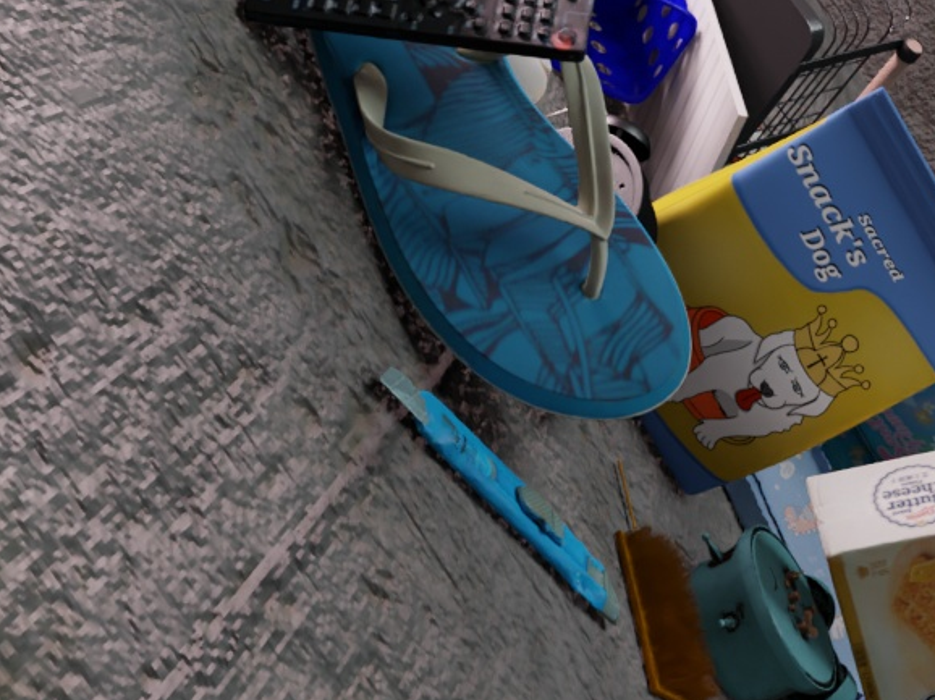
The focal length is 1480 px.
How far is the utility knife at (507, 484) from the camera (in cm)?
62.7
